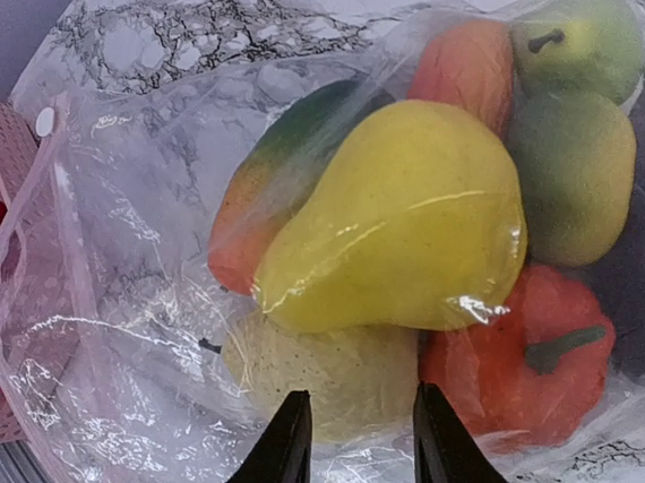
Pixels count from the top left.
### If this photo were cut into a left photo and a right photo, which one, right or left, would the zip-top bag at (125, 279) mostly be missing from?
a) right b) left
a

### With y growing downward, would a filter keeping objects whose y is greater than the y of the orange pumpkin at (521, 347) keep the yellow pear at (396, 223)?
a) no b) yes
a

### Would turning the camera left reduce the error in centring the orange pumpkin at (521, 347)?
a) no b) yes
a

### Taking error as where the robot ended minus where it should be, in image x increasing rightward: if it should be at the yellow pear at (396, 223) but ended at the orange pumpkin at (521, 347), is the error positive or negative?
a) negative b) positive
b

